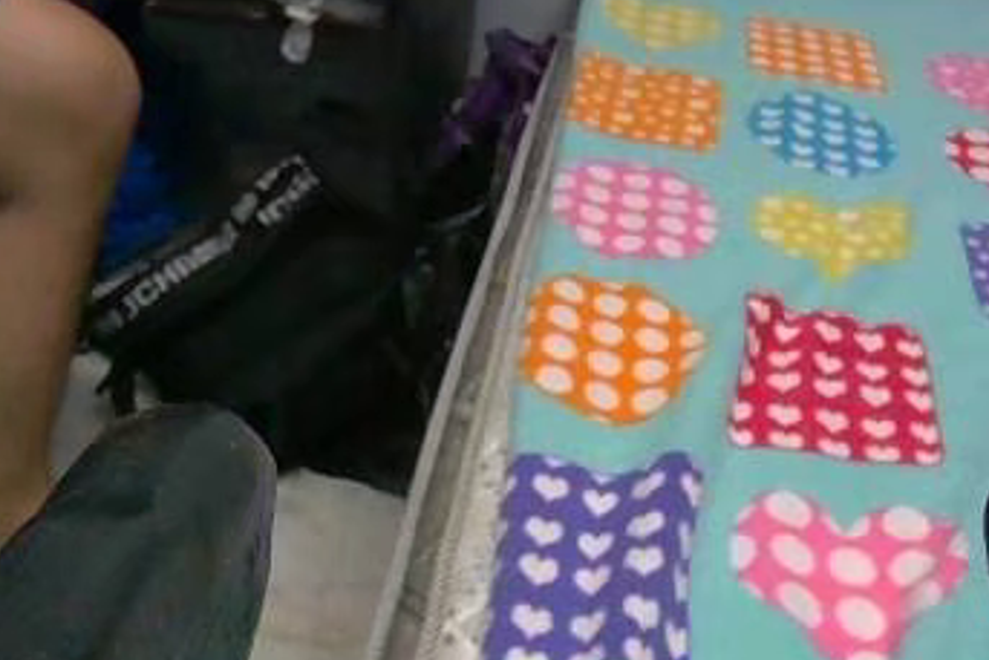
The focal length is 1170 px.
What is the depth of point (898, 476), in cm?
67.8
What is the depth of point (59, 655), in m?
0.06
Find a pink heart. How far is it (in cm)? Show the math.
Location: (857, 583)
Edge pixels: (759, 499), (915, 616)
Size in the image = √((915 - 759)² + (616 - 499)²) = 195 px
True size ≈ 10.3 cm
Distance = focal length · true size / size in the image = 1170 · 10.3 / 195 = 61.8 cm
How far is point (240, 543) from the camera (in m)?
0.09
